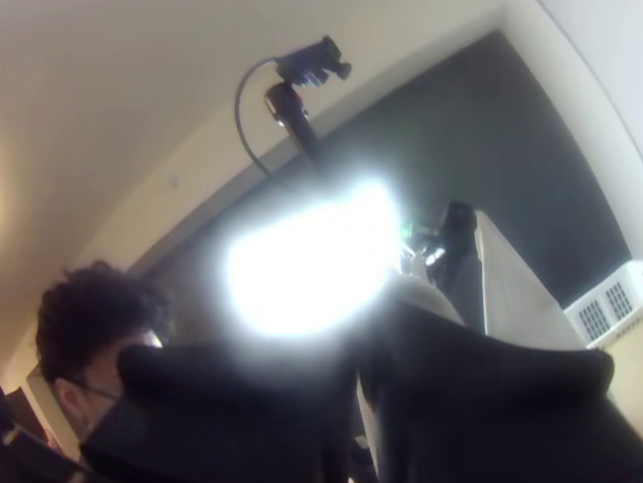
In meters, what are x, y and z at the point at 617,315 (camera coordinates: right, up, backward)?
(1.165, -0.339, -1.013)

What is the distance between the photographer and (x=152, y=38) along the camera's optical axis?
42.24 inches

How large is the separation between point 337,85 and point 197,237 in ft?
4.166

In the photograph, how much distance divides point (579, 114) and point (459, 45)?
2.405 ft

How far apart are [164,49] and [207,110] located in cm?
53.7

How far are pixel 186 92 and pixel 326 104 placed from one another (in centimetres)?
68.4

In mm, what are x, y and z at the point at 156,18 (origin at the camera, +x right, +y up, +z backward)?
(-646, 786, -993)

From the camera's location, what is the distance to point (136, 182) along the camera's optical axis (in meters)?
1.940

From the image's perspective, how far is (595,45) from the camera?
2.770 ft

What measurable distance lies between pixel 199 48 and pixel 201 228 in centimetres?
114.5

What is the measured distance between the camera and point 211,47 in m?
1.290

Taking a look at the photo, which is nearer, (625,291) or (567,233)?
(625,291)

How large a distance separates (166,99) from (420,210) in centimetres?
140.5

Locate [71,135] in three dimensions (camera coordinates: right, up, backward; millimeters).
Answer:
(-1204, 453, -1285)

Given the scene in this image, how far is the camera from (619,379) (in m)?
0.592

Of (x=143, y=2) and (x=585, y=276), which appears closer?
(x=143, y=2)

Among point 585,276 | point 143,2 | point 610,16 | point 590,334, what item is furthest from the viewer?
point 585,276

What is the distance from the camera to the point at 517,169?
63.38 inches

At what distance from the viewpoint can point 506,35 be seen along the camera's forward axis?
1.500 metres

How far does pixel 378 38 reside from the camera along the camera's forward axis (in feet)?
4.724

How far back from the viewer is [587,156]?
145.7 centimetres

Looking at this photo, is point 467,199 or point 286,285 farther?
point 467,199

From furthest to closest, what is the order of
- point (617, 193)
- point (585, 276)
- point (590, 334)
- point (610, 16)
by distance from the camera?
point (585, 276)
point (617, 193)
point (590, 334)
point (610, 16)
